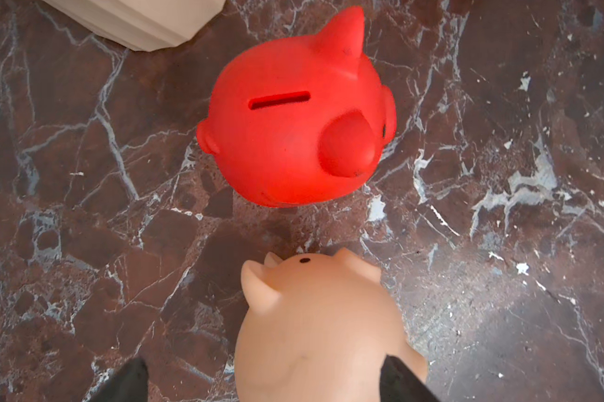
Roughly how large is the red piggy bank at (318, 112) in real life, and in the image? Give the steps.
Actual span ~ 10.5 cm
Edge pixels: (214, 155), (384, 86)
Span in pixels = sqrt((384 - 214)**2 + (155 - 86)**2) = 183 px
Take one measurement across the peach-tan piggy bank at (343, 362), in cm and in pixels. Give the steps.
Actual span ~ 10.7 cm
Edge pixels: (235, 354), (426, 369)
Span in pixels = sqrt((426 - 235)**2 + (369 - 354)**2) = 192 px
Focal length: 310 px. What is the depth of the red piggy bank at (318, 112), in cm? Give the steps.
Distance = focal length * actual span / span in pixels = 310 * 10.5 / 183 = 17.8 cm
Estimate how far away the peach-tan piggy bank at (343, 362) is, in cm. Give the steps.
Distance = focal length * actual span / span in pixels = 310 * 10.7 / 192 = 17.3 cm
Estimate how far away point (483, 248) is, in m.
0.256
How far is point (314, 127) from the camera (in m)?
0.163
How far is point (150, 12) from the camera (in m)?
0.203
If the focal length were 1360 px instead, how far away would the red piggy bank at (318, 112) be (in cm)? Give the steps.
Distance = focal length * actual span / span in pixels = 1360 * 10.5 / 183 = 78.0 cm
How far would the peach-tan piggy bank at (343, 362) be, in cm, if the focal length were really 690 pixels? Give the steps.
Distance = focal length * actual span / span in pixels = 690 * 10.7 / 192 = 38.5 cm
